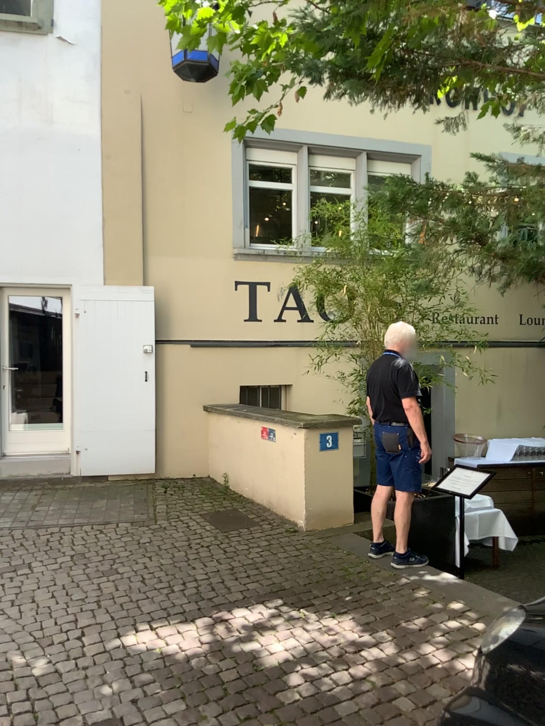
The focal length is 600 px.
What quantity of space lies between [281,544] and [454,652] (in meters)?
1.87

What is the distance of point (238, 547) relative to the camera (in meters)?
4.67

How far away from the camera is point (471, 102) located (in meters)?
4.07

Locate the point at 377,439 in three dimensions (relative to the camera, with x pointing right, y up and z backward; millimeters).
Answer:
(749, -568, -4348)

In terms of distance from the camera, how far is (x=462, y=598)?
3.67m

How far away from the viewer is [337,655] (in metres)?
3.07

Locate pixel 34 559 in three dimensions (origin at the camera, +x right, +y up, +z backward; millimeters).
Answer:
(-1769, -1462, -4449)

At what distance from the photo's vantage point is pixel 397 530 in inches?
170

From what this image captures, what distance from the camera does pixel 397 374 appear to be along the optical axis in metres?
4.26

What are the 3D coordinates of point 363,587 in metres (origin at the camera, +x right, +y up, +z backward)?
(0.58, -1.46, -3.89)

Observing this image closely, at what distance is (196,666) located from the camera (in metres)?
3.02

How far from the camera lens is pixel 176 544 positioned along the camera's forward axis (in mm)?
4730

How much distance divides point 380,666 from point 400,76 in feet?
11.8

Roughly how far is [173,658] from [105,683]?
362mm

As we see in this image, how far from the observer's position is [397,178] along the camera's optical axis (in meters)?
3.11
